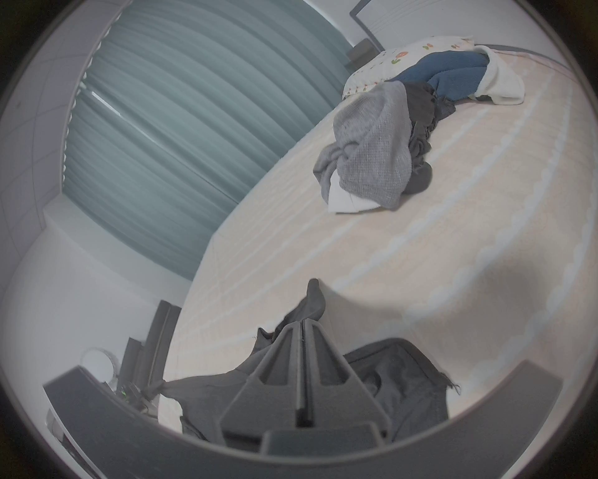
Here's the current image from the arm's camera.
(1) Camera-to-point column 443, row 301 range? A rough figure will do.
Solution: About 11 centimetres
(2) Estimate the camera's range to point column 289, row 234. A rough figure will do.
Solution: About 36 centimetres
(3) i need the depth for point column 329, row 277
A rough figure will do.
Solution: About 22 centimetres
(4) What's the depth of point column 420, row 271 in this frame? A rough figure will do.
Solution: About 14 centimetres
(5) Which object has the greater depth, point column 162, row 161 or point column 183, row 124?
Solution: Point column 162, row 161
